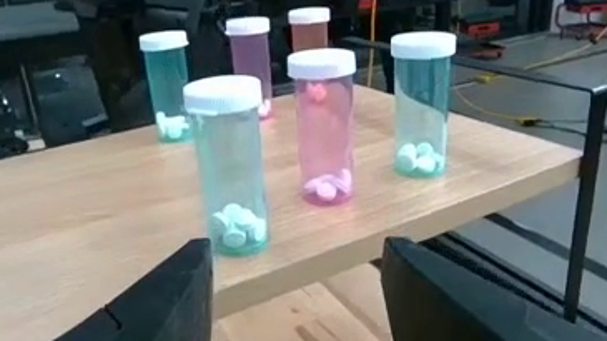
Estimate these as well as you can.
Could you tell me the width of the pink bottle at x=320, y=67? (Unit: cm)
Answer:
The pink bottle at x=320, y=67 is approximately 2.3 cm in width.
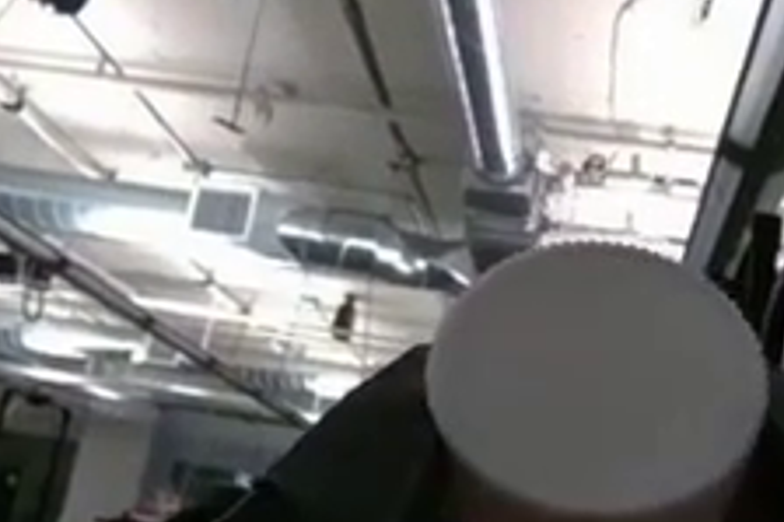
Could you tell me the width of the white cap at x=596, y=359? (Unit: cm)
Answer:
The white cap at x=596, y=359 is approximately 2.5 cm in width.
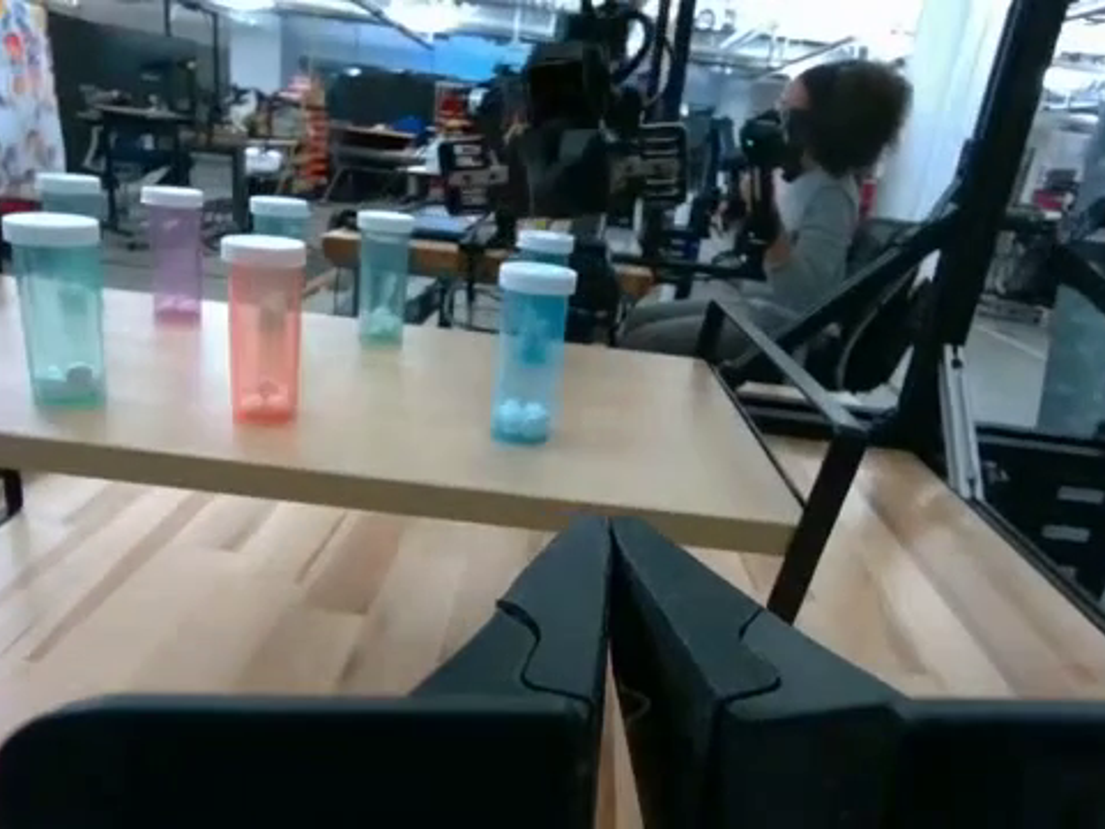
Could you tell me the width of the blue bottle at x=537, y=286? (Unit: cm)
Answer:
The blue bottle at x=537, y=286 is approximately 2.3 cm in width.
